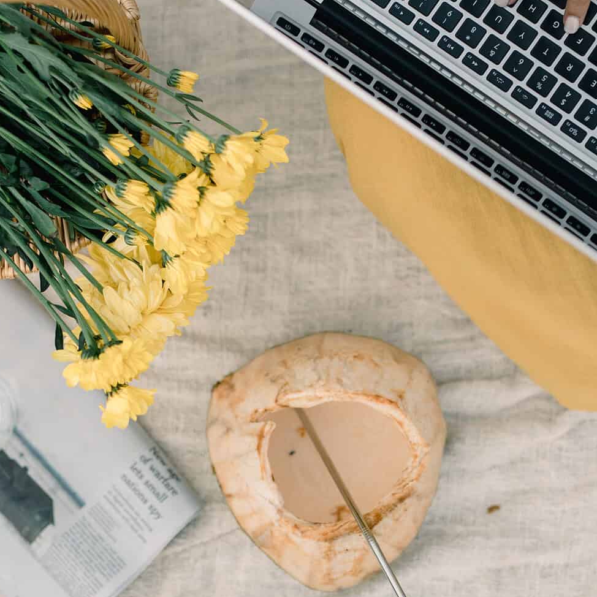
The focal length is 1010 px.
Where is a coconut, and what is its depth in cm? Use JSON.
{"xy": [353, 433], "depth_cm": 73.1}
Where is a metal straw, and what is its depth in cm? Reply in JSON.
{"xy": [357, 513], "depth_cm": 68.9}
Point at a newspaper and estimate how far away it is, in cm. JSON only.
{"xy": [55, 444], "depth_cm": 73.1}
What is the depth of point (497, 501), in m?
0.761
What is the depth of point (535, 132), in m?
0.566
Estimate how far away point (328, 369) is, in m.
0.696
